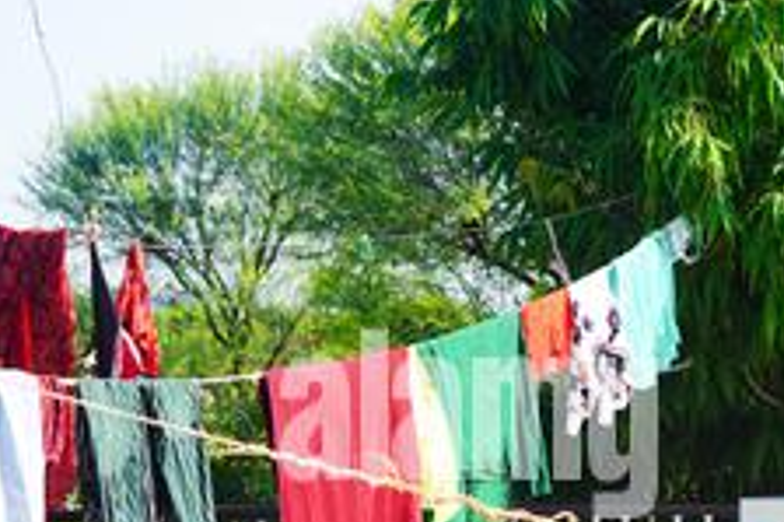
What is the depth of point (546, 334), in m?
7.78
